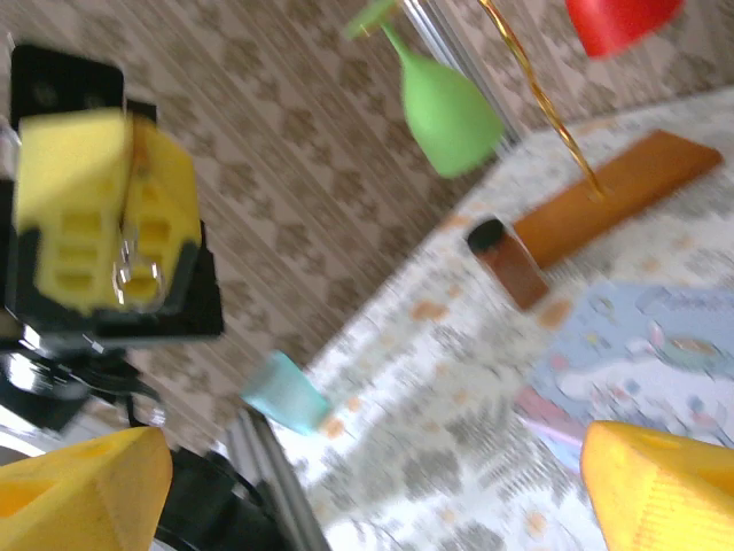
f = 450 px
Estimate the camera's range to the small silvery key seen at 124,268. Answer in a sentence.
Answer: Looking through the camera, the small silvery key seen at 124,268 is about 14.1 cm away.
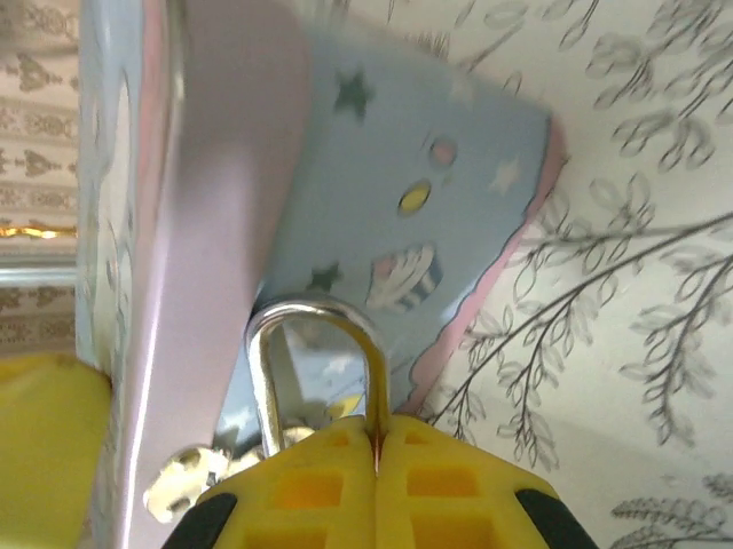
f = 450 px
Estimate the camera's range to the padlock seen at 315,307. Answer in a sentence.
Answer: Looking through the camera, the padlock seen at 315,307 is about 7.6 cm away.
